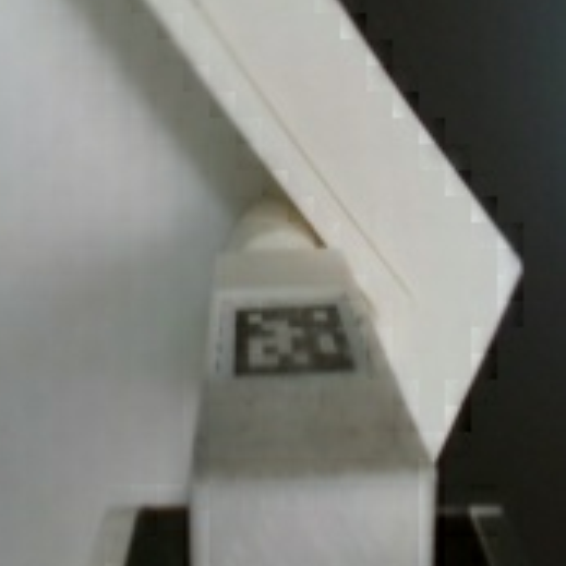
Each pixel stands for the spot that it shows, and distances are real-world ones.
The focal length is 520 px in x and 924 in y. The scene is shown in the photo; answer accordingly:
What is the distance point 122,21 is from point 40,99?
26 millimetres

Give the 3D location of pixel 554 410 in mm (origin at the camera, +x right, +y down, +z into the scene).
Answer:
(88, 23, 172)

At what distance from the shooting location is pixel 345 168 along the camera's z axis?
125 mm

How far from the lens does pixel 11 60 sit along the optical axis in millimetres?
141

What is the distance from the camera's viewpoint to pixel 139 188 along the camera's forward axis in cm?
14.9

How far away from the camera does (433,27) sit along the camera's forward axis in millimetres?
151

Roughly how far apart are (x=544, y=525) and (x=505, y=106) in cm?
8.1

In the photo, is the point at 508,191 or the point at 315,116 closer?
the point at 315,116

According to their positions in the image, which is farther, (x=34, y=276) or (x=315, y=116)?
(x=34, y=276)

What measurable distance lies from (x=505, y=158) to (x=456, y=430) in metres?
0.050

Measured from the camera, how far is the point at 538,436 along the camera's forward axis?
0.172 metres

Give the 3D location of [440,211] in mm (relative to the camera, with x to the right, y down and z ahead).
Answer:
(39, -10, 129)

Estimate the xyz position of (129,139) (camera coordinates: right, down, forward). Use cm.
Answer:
(-4.4, -2.3, 14.7)

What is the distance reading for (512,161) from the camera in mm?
159

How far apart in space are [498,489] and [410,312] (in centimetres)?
6.6

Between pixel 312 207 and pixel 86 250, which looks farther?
pixel 86 250

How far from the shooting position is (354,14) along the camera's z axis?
0.488 feet

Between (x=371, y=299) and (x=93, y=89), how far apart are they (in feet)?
0.274

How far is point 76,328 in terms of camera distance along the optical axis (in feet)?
0.504

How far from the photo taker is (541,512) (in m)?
0.176

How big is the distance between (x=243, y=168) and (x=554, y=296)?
100 mm
